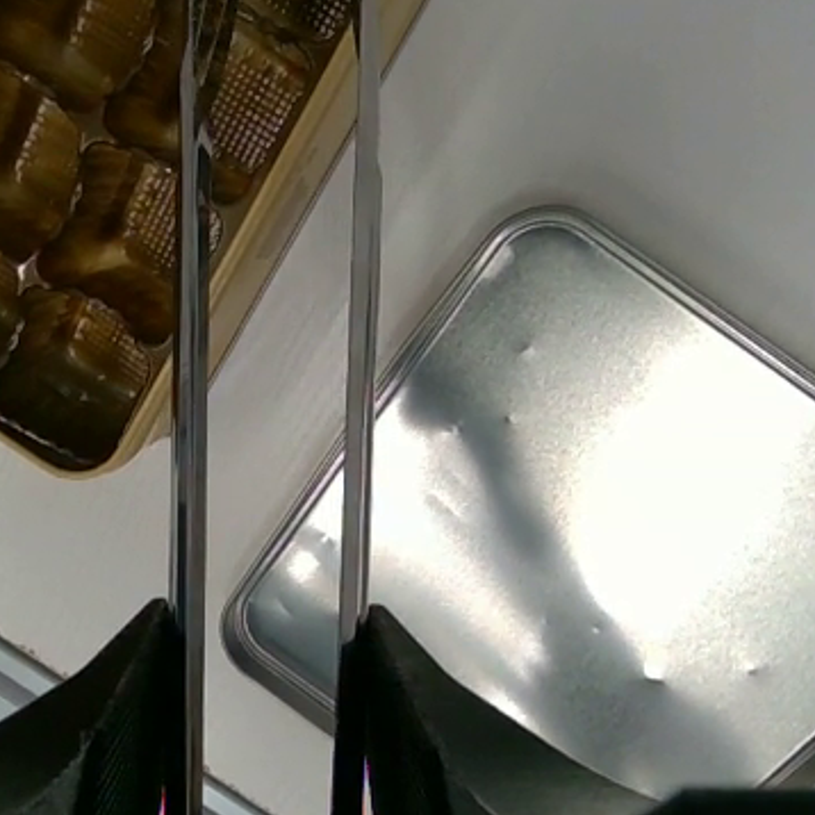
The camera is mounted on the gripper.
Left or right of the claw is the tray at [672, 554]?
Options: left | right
right
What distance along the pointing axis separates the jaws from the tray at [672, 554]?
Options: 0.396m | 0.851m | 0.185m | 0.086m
0.086m
